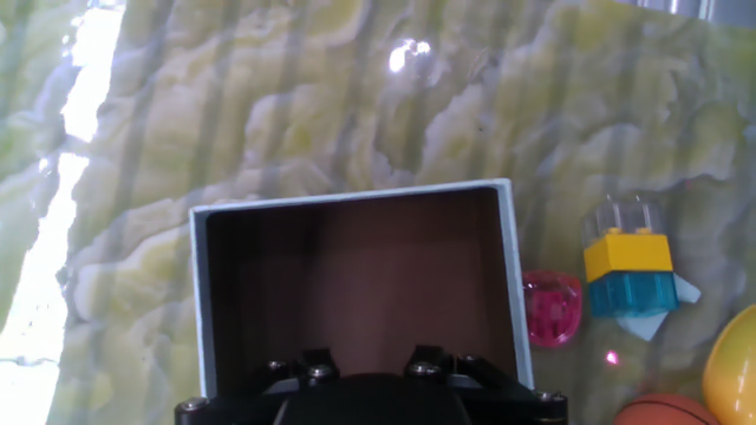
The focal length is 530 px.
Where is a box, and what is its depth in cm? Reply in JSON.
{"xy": [366, 273], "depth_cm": 30.8}
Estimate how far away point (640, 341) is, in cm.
31.2
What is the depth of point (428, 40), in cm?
31.9
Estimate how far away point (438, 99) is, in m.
0.317
